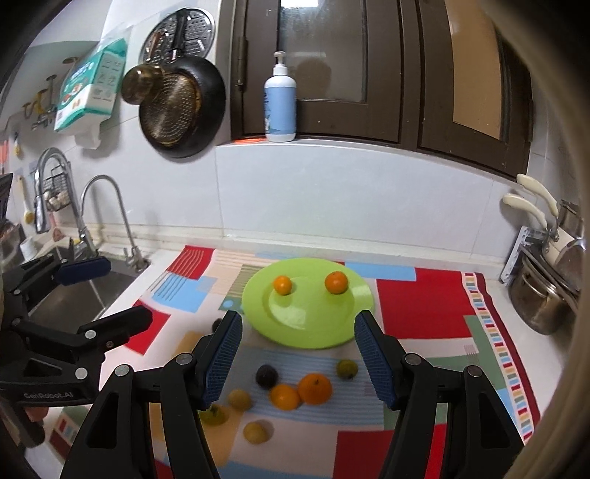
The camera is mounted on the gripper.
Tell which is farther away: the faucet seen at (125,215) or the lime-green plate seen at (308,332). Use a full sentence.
Seen from the camera, of the faucet seen at (125,215) and the lime-green plate seen at (308,332) the further one is the faucet.
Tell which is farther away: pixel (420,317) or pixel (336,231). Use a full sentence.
Seen from the camera, of pixel (420,317) and pixel (336,231) the further one is pixel (336,231).
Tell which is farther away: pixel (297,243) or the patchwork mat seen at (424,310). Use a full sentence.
Seen from the camera, of pixel (297,243) and the patchwork mat seen at (424,310) the further one is pixel (297,243).
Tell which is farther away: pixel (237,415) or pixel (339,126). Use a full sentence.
Seen from the camera, of pixel (237,415) and pixel (339,126) the further one is pixel (339,126).
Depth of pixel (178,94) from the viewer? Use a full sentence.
From where the picture was taken, pixel (178,94) is about 298 mm away.
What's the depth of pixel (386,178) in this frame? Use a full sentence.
From the viewpoint of this photo, pixel (386,178) is 381 mm away.
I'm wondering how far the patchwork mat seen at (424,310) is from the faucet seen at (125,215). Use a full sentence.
The distance separating the faucet seen at (125,215) and the patchwork mat seen at (424,310) is roughly 651 mm.
